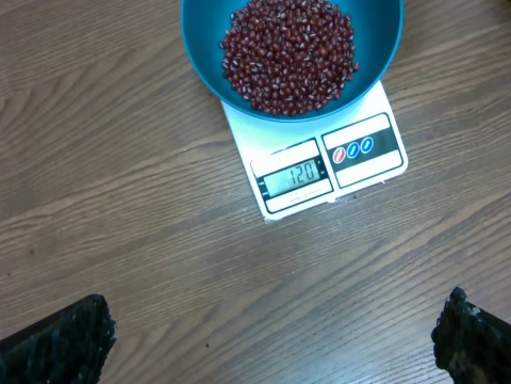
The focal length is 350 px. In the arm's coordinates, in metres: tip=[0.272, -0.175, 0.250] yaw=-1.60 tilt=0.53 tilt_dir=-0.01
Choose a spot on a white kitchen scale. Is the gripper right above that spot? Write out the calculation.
White kitchen scale: at (314, 160)
Where the gripper would land: (282, 243)
Error right in the image ≈ 0.031 m
Error up in the image ≈ 0.082 m
Image right, in the arm's axes = (cos(yaw), sin(yaw)) = (cos(-1.60), sin(-1.60)) = (-0.029, -1.000)
Image up, in the arm's axes = (-sin(yaw), cos(yaw)) = (1.000, -0.029)
Move = error right · image right + error up · image up = 0.031 · (-0.029, -1.000) + 0.082 · (1.000, -0.029) = (0.081, -0.033) m
Target = tip + move = (0.272, -0.175) + (0.081, -0.033) = (0.353, -0.208) m
Distance to move = √(0.081² + (-0.033)²) = 0.087 m
Lined up (within 0.02 m)? 0.087 ≥ 0.02, so no
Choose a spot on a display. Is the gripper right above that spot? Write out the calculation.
Display: at (299, 175)
Where the gripper would land: (282, 243)
Error right in the image ≈ 0.017 m
Error up in the image ≈ 0.068 m
Image right, in the arm's axes = (cos(yaw), sin(yaw)) = (cos(-1.60), sin(-1.60)) = (-0.029, -1.000)
Image up, in the arm's axes = (-sin(yaw), cos(yaw)) = (1.000, -0.029)
Move = error right · image right + error up · image up = 0.017 · (-0.029, -1.000) + 0.068 · (1.000, -0.029) = (0.068, -0.019) m
Target = tip + move = (0.272, -0.175) + (0.068, -0.019) = (0.340, -0.194) m
Distance to move = √(0.068² + (-0.019)²) = 0.071 m
Lined up (within 0.02 m)? 0.071 ≥ 0.02, so no
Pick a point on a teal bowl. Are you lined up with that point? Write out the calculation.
Teal bowl: at (210, 28)
Where the gripper would land: (282, 243)
Error right in the image ≈ -0.064 m
Error up in the image ≈ 0.191 m
Image right, in the arm's axes = (cos(yaw), sin(yaw)) = (cos(-1.60), sin(-1.60)) = (-0.029, -1.000)
Image up, in the arm's axes = (-sin(yaw), cos(yaw)) = (1.000, -0.029)
Move = error right · image right + error up · image up = -0.064 · (-0.029, -1.000) + 0.191 · (1.000, -0.029) = (0.193, 0.058) m
Target = tip + move = (0.272, -0.175) + (0.193, 0.058) = (0.465, -0.117) m
Distance to move = √(0.193² + 0.058²) = 0.202 m
Lined up (within 0.02 m)? 0.202 ≥ 0.02, so no
